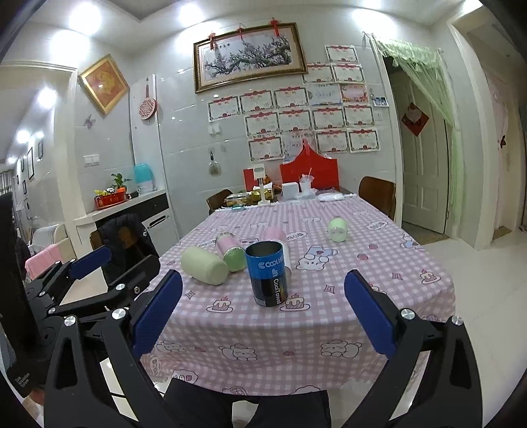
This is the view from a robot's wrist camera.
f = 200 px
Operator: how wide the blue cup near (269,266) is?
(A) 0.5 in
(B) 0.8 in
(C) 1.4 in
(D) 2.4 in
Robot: D
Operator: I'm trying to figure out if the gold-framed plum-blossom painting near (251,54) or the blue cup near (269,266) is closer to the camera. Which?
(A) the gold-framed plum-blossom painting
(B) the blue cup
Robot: B
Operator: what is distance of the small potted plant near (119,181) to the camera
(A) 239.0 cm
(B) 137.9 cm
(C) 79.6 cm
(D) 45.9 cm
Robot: B
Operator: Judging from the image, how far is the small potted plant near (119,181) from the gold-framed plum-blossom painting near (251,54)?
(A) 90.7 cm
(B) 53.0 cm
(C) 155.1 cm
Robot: C
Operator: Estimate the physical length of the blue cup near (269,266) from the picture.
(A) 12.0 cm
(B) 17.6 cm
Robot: A
